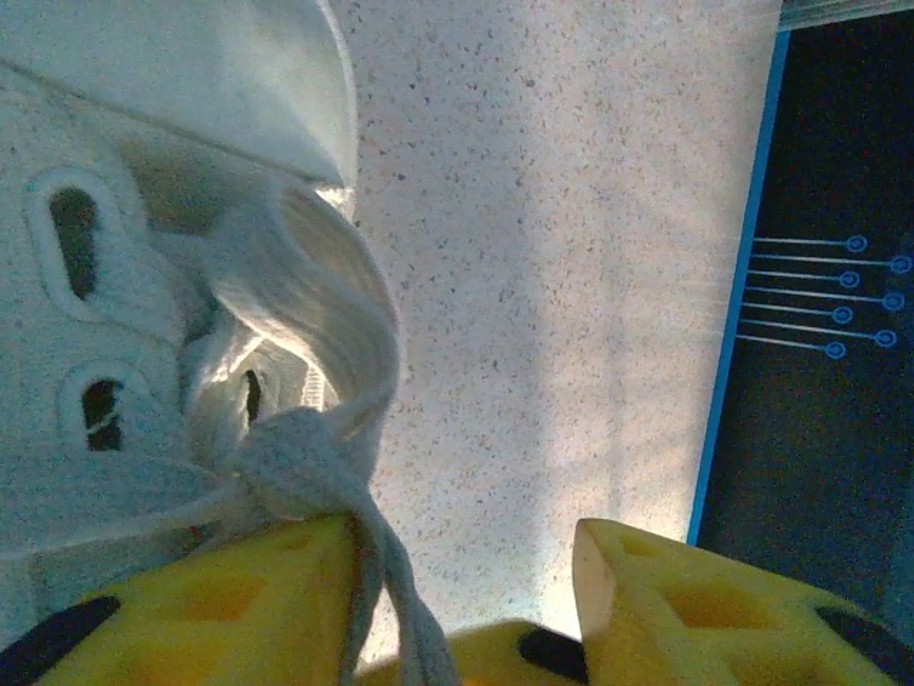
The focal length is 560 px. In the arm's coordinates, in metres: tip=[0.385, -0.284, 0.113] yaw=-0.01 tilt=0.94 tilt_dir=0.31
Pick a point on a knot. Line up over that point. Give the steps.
Knot: at (293, 465)
Going straight down, the gripper lands at: (183, 417)
Gap right in the picture ≈ -0.020 m, after correcting for the viewing angle (in raw pixels, the point is right of the landing spot)
Gap up in the picture ≈ 0.017 m, after correcting for the viewing angle (in raw pixels, the point is below the landing spot)
Picture right, in the arm's axes = (cos(yaw), sin(yaw)) = (cos(-0.01), sin(-0.01)) = (1.000, -0.010)
Picture up, in the arm's axes = (-sin(yaw), cos(yaw)) = (0.010, 1.000)
Move = gap right × picture right + gap up × picture up = -0.020 × (1.000, -0.010) + 0.017 × (0.010, 1.000) = (-0.020, 0.017) m
Target = tip + move = (0.385, -0.284) + (-0.020, 0.017) = (0.365, -0.267) m
Distance to move = √((-0.020)² + 0.017²) = 0.026 m
Lined up before the move (within 0.02 m)? 0.026 ≥ 0.02, so no
